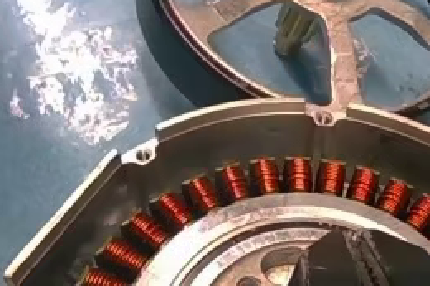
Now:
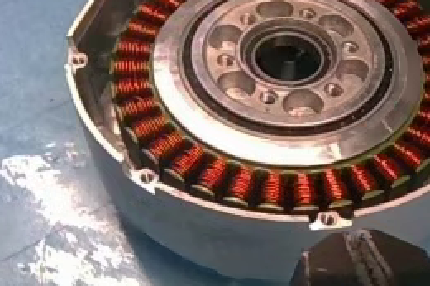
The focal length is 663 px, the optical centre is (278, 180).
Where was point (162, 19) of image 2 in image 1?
[157, 243]
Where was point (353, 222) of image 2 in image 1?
out of view
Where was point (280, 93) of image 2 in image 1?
out of view
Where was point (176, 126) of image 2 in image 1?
out of view
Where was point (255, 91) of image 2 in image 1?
out of view
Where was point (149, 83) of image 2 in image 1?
out of view
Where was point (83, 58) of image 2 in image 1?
out of view
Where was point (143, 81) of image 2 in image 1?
out of view
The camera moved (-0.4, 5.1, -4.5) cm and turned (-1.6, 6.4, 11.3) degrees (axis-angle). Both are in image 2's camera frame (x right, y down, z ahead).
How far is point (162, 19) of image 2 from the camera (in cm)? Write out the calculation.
Same point in image 1: (157, 243)
Lens distortion: small
With the camera's turn undone = (157, 243) rotated by (1.6, -6.4, -11.3) degrees = (93, 256)
Disparity in y = 256 − 19 = 237 px
Pixels from centre = 256 − 180 = 76 px
Depth = (focal length × move down − pixels from centre × move ahead) / disparity = (663 × 5.1 − 76 × (-4.5)) / 237 = (3381.3 − (-342)) / 237 = 3723.3 / 237 = 15.7 cm
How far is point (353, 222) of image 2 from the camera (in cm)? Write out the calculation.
Same point in image 1: out of view, so can't triangulate
Estimated depth ≈ 12.1 cm
